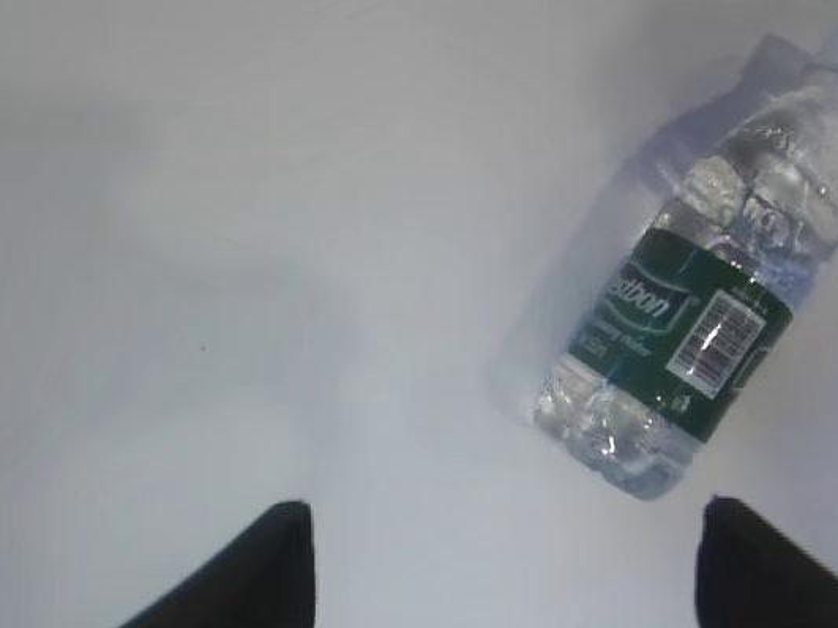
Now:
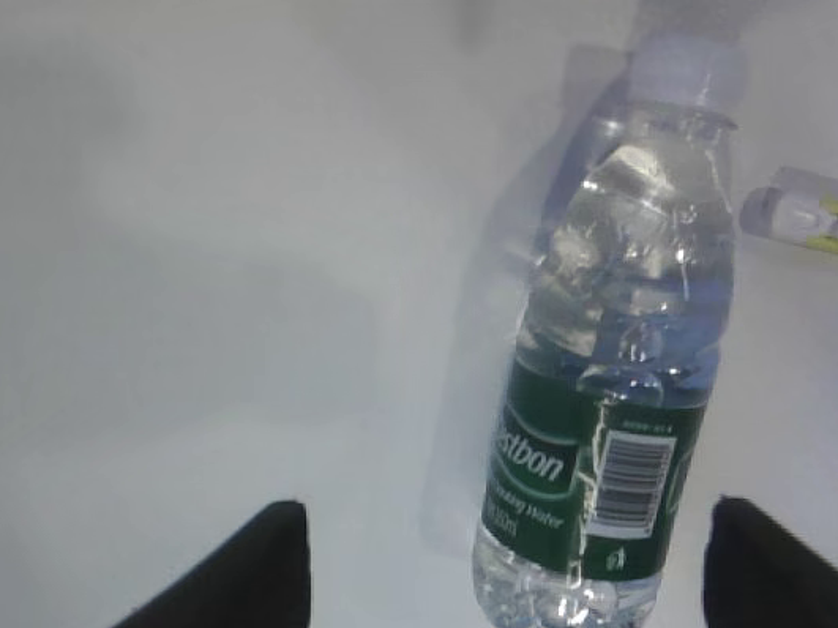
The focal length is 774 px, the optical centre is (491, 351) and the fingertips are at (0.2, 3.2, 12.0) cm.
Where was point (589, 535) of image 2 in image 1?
[668, 371]
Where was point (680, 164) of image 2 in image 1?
out of view
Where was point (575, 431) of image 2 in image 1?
[690, 282]
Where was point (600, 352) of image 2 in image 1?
[734, 228]
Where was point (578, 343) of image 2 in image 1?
[718, 216]
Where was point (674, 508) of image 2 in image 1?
[736, 391]
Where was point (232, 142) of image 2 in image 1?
out of view
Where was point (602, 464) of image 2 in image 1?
[702, 315]
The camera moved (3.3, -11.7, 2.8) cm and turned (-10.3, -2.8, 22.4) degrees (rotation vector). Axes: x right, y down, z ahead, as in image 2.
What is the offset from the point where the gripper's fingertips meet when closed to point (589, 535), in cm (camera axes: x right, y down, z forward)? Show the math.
Match in image 1: (668, 371)
Lens distortion: small
With the camera's turn undone = (668, 371) rotated by (10.3, 2.8, -22.4) degrees = (678, 155)
Shift in y = 155 - 535 = -380 px
Pixels from centre = 155 - 351 = -196 px
Depth = (focal length * move down - pixels from centre * move ahead) / shift = (774 * (-11.7) - (-196) * 2.8) / (-380) = (-9055.8 - (-548.8)) / (-380) = -8507 / (-380) = 22.4 cm
Right of the camera = (x - centre x) * depth / focal length = (589 - 491) * 22.4 / 774 = 2.8 cm
Down from the camera = (y - centre y) * depth / focal length = (535 - 351) * 22.4 / 774 = 5.3 cm
From the fingertips = (right, down, depth) - fingertips = (2.8, 5.3, 22.4) - (0.2, 3.2, 12.0) = (2.6, 2.1, 10.4) cm
If I closed now, would that point be between the fingertips? no
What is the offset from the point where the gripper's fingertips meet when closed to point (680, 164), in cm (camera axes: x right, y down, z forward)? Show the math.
Match in image 1: out of view, so can't triangulate
Depth ~ 21.7 cm
Right of the camera = (x - centre x) * depth / focal length = (680 - 491) * 21.7 / 774 = 5.3 cm
Down from the camera = (y - centre y) * depth / focal length = (164 - 351) * 21.7 / 774 = -5.2 cm
From the fingertips = (right, down, depth) - fingertips = (5.3, -5.2, 21.7) - (0.2, 3.2, 12.0) = (5.1, -8.4, 9.7) cm
If I closed now, would that point be between the fingertips? no
